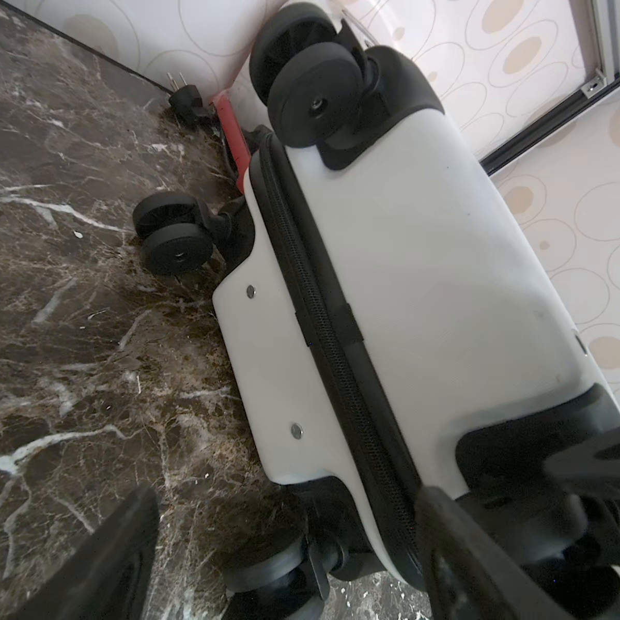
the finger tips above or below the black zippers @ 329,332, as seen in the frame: below
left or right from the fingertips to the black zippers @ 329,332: right
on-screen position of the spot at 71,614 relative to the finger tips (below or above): below
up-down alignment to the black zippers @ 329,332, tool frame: down by 0.9 in
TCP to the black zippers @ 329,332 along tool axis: 5.0 in
